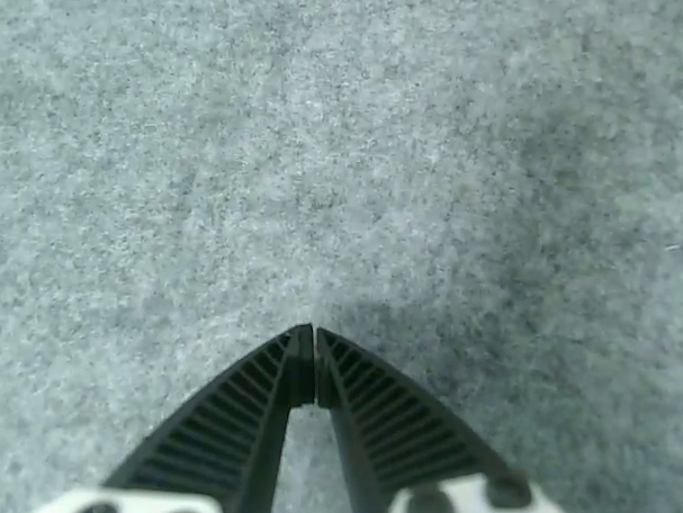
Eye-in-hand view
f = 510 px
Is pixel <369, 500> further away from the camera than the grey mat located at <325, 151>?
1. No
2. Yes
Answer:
1. No
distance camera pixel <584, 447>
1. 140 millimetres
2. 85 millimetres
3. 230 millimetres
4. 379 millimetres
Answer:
1. 140 millimetres
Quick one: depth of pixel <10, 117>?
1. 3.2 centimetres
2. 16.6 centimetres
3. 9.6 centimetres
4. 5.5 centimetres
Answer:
2. 16.6 centimetres
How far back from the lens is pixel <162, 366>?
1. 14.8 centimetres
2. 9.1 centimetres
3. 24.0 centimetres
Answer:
1. 14.8 centimetres
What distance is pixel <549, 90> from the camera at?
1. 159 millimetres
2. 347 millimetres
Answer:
1. 159 millimetres
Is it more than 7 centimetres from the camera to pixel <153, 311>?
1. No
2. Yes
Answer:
2. Yes
